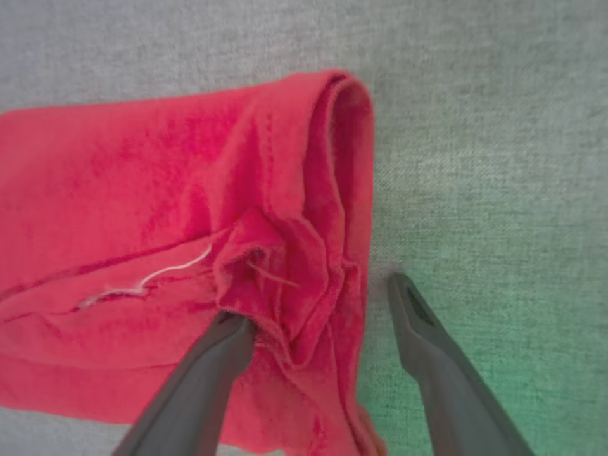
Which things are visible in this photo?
Red cloth, grey-green surface, two dark gripper fingers

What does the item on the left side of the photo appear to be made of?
It appears to be made of soft woven fabric.

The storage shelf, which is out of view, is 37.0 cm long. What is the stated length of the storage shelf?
37.0 cm

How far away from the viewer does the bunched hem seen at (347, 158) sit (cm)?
8.4 cm.

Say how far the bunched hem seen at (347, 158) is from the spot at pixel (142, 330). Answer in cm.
Roughly 8.9 cm.

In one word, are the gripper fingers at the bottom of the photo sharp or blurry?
Blurry

